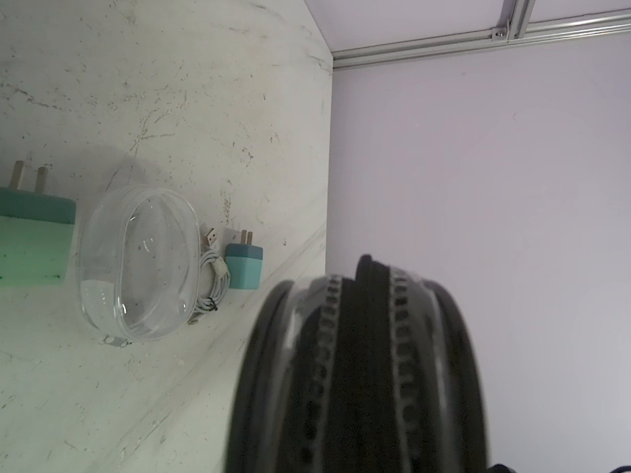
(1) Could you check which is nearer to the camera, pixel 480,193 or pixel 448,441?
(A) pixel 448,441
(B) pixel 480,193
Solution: (A) pixel 448,441
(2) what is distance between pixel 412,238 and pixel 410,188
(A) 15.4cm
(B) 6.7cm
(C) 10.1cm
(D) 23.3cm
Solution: (C) 10.1cm
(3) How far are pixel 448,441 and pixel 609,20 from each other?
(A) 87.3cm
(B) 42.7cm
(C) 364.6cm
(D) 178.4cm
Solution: (A) 87.3cm
